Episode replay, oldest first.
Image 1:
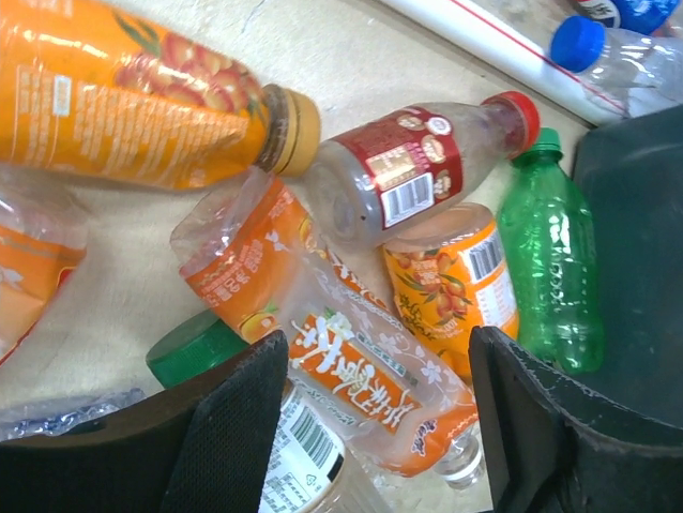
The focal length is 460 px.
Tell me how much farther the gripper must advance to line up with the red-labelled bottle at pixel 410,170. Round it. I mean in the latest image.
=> Close to 10 cm.
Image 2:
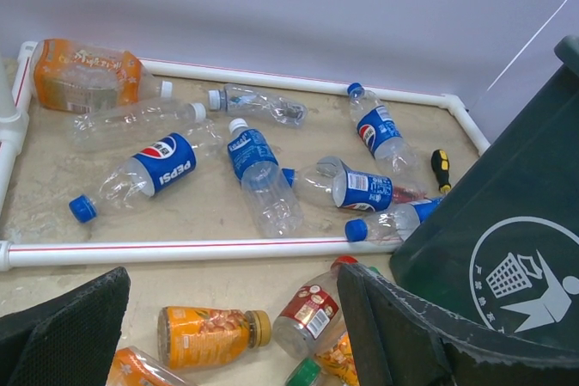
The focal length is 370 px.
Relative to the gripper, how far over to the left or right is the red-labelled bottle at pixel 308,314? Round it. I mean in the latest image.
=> 6 cm to the right to line up with the red-labelled bottle at pixel 308,314.
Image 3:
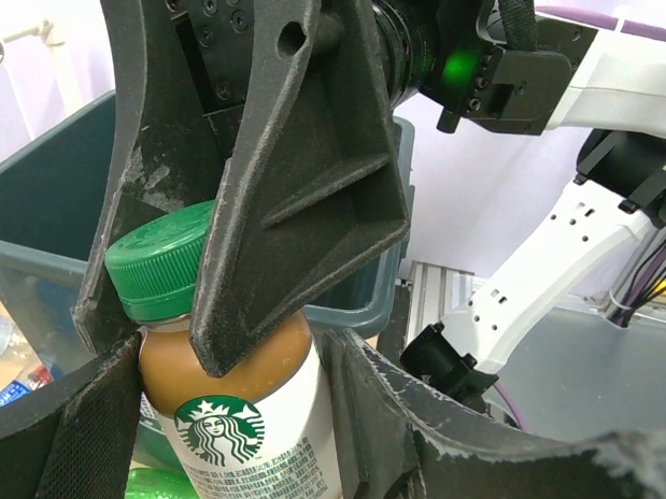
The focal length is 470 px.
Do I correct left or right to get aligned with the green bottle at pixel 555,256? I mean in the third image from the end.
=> Easy: right.
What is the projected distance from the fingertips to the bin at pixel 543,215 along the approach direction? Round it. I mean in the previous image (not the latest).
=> 13 cm along the approach axis.
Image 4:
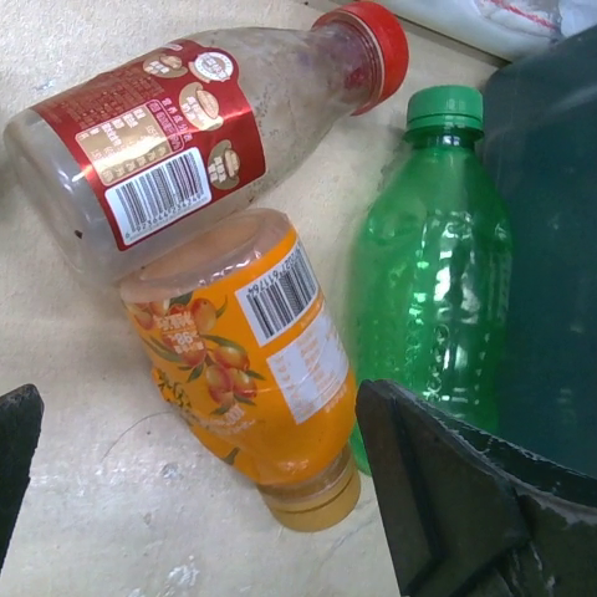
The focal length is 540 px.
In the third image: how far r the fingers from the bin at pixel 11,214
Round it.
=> The bin at pixel 11,214 is 31 cm away.
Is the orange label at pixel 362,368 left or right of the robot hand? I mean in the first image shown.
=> I'd say left.
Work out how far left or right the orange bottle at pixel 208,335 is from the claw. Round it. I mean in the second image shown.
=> Maybe 4 cm to the left.
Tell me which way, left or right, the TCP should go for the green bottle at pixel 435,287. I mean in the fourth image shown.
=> For the green bottle at pixel 435,287, it's right.
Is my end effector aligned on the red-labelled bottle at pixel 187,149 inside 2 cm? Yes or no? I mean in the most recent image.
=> No
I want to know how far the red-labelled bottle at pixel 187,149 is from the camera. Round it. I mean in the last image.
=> Close to 15 cm.
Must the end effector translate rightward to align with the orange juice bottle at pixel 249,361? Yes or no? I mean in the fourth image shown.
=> Yes
